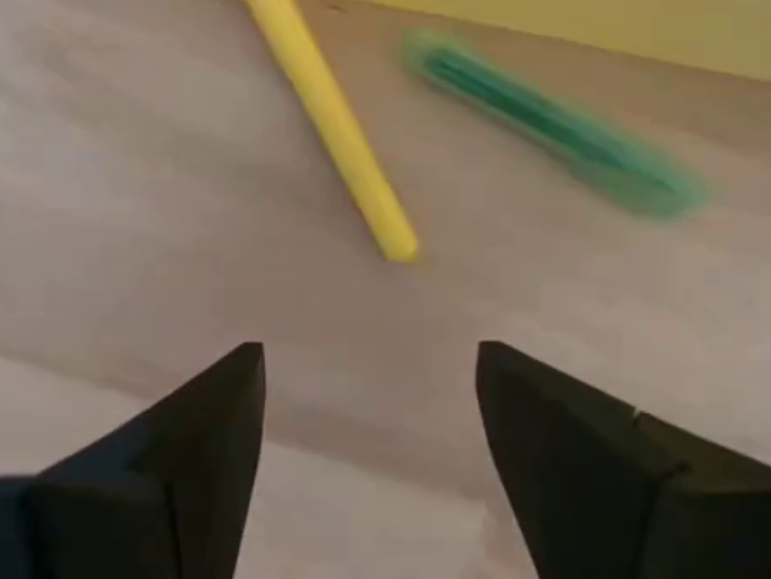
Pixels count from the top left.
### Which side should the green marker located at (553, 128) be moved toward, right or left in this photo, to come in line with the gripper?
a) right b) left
b)

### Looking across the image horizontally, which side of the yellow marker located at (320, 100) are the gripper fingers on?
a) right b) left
a)

